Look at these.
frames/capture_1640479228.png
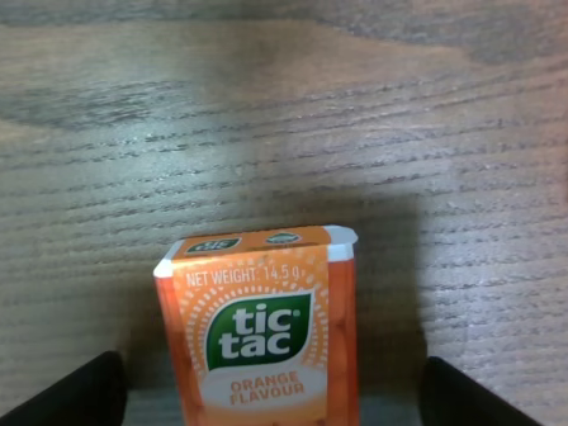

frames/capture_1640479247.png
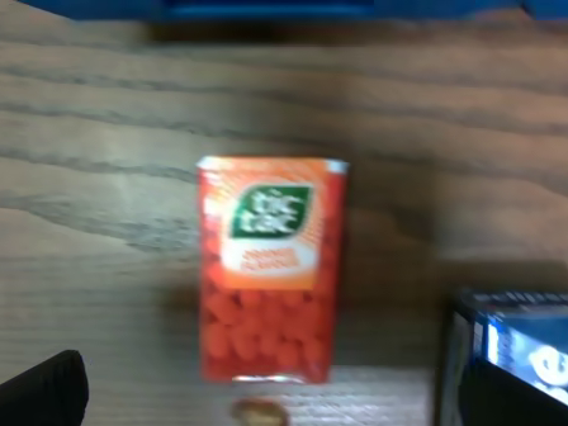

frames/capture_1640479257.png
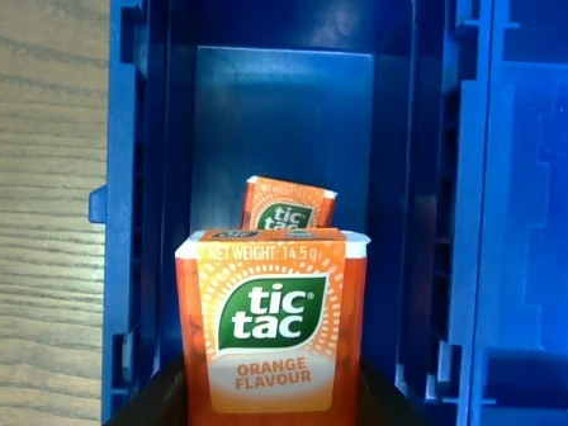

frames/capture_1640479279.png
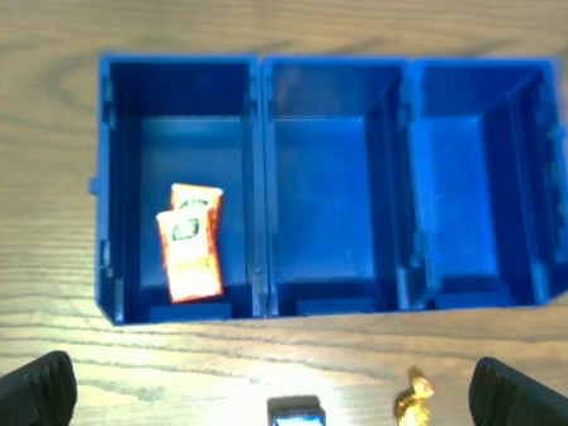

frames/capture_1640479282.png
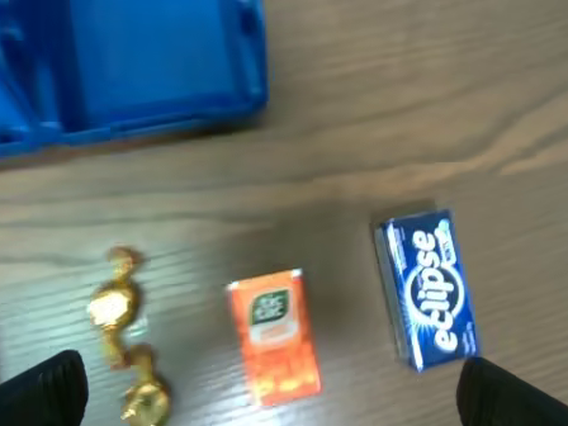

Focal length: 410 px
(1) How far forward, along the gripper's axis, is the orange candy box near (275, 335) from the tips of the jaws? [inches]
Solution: approximately 3.5 in
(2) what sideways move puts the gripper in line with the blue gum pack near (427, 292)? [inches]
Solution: 3.0 in to the right
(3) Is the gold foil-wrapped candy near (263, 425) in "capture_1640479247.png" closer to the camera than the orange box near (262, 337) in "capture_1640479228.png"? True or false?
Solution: false
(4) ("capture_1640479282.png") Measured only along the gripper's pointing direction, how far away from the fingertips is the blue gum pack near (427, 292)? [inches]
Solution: approximately 4.2 in
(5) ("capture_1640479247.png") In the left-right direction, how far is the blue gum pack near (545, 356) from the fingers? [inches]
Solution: 2.8 in to the right
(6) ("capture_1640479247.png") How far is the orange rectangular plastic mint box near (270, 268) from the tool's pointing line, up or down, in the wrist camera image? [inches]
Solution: 0.7 in up
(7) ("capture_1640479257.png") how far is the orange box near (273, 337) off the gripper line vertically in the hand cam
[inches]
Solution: 0.8 in up
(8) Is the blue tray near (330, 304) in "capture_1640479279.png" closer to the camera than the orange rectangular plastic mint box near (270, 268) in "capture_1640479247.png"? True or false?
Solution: false
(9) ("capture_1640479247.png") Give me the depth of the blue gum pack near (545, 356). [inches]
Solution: approximately 4.1 in
